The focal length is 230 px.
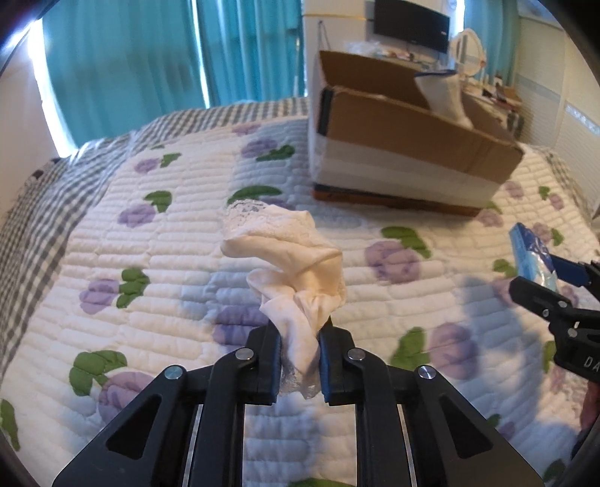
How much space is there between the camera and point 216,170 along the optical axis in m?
0.245

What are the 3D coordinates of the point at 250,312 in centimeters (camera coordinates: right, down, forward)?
(-3.1, 3.9, 14.4)

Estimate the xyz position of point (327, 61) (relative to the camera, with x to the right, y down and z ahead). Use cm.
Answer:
(3.8, -24.9, 22.5)

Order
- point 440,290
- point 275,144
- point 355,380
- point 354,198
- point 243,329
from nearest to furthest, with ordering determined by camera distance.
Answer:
point 355,380 → point 243,329 → point 440,290 → point 354,198 → point 275,144

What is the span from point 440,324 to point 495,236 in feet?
0.528

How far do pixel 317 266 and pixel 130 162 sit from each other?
339 millimetres

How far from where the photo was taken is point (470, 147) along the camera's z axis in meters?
0.138

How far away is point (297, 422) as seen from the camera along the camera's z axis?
0.337 ft

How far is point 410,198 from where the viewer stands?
0.652ft

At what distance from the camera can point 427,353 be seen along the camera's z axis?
12.5 centimetres

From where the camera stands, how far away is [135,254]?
0.543 ft

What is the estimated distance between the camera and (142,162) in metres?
0.260

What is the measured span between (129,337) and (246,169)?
7.97 inches

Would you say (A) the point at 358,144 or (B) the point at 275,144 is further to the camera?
(B) the point at 275,144

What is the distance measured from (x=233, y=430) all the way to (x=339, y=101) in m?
0.173

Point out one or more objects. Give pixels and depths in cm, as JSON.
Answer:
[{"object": "cream cloth", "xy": [288, 262], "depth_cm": 9.4}]

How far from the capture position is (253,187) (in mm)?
224

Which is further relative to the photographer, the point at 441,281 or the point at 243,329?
the point at 441,281
